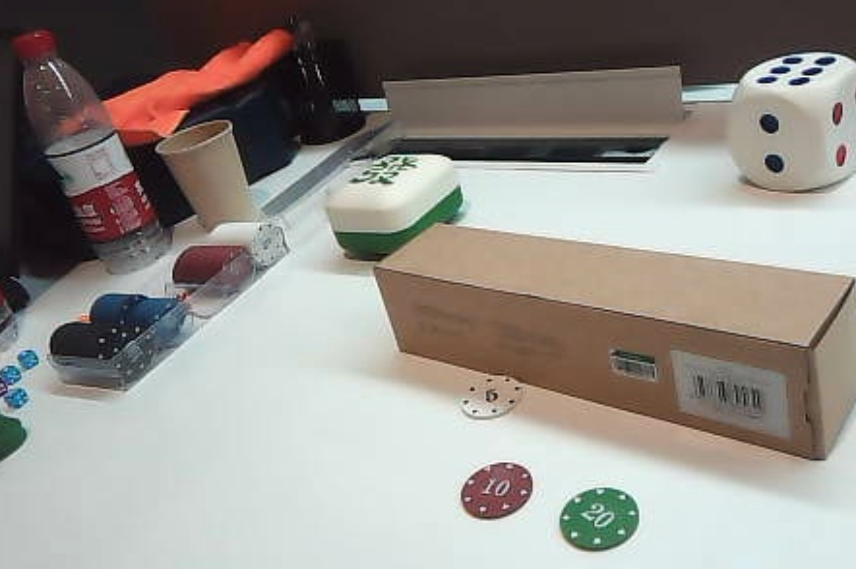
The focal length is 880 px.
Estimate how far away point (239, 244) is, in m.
0.750
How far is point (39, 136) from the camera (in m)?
0.789
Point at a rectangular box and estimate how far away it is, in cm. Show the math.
Location: (620, 322)
Endpoints: (607, 406), (628, 248)
Span in the image = sqrt((628 - 607)**2 + (406 - 248)**2) = 159 px
True span ~ 9.1 cm
Distance = focal length * true span / span in the image = 880 * 9.1 / 159 = 50.4 cm
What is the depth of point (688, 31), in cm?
83.1
